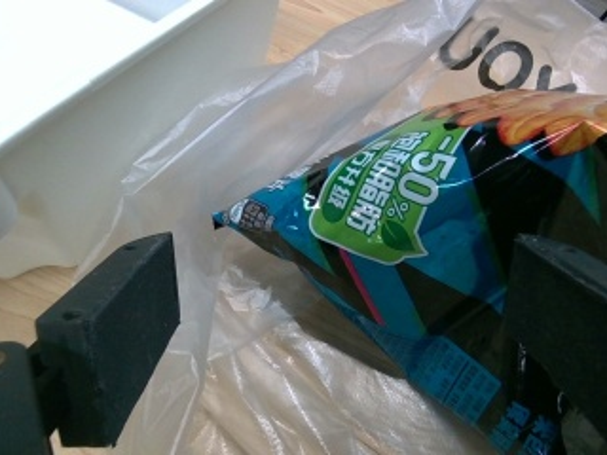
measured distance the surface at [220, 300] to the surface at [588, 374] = 114 mm
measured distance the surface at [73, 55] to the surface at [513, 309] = 242 mm
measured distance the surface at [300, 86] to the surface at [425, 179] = 55 mm
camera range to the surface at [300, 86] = 140 mm
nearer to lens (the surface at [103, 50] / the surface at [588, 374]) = The surface at [588, 374]
